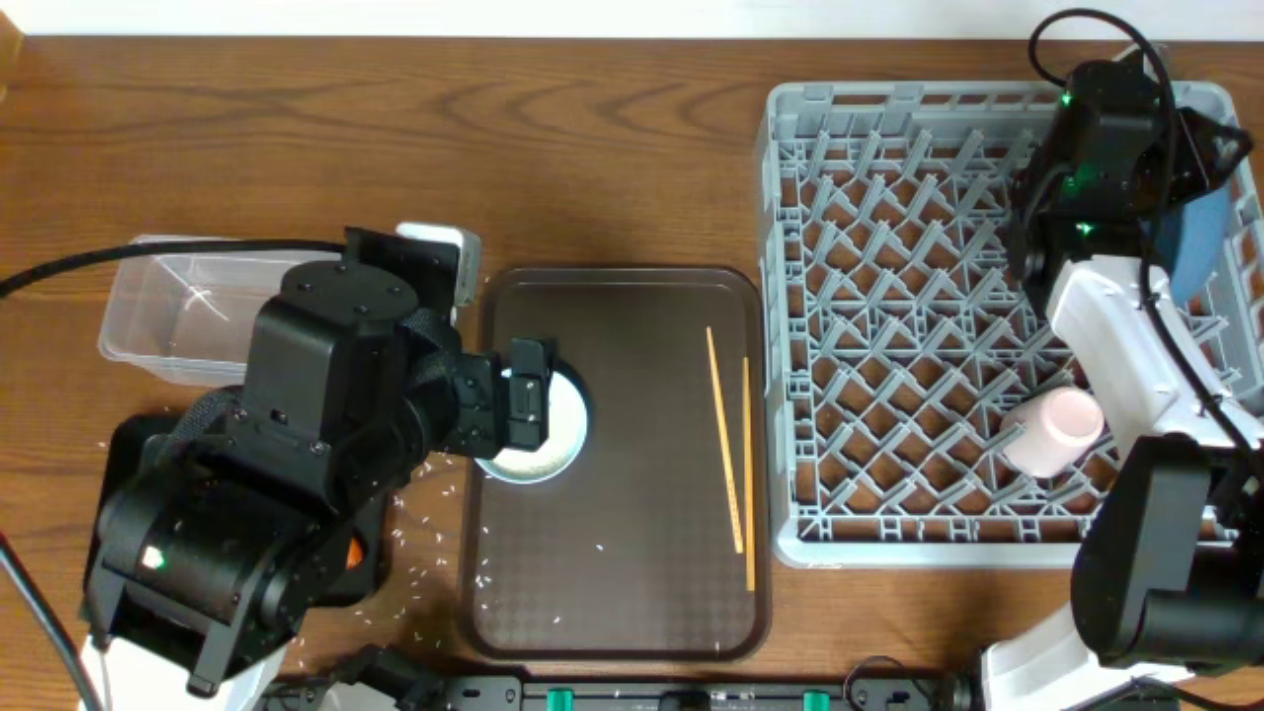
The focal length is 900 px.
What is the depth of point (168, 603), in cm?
34.8
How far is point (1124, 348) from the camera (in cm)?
52.9
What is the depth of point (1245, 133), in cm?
71.9
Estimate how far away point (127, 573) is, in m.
0.35
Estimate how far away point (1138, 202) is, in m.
0.68
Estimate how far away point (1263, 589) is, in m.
0.45
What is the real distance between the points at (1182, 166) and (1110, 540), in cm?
35.0
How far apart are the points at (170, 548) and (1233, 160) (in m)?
0.77
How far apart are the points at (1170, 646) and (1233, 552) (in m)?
0.07
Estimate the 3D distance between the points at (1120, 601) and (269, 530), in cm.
41.0
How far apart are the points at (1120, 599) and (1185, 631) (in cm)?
3.7
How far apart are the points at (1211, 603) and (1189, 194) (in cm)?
35.1
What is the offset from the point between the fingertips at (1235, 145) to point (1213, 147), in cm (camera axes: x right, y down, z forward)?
-1.1, -0.1, 1.1
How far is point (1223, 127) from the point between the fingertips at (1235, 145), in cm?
3.9
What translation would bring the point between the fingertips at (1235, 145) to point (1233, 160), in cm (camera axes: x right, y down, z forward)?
-2.4, 2.0, -3.3
